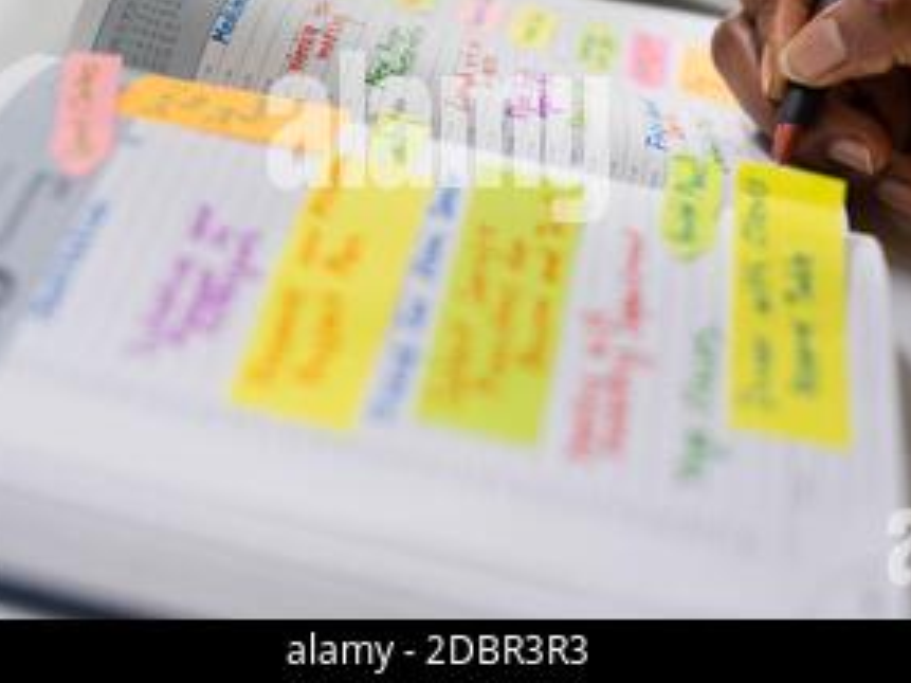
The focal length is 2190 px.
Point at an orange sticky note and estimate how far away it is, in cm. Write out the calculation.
Pixel: (233, 112)
Edge pixels: (122, 96), (338, 131)
Span in the image = sqrt((338 - 122)**2 + (131 - 96)**2) = 219 px
True span ~ 4.9 cm
Depth = focal length * true span / span in the image = 2190 * 4.9 / 219 = 49.0 cm
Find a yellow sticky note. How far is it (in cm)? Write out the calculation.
Pixel: (788, 309)
Edge pixels: (785, 169), (795, 439)
Span in the image = sqrt((795 - 785)**2 + (439 - 169)**2) = 270 px
True span ~ 5.8 cm
Depth = focal length * true span / span in the image = 2190 * 5.8 / 270 = 47.0 cm
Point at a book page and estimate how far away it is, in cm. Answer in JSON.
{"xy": [404, 357], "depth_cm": 44.0}
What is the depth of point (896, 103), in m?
0.572
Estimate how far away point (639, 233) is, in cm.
47.9
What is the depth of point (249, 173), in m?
0.473
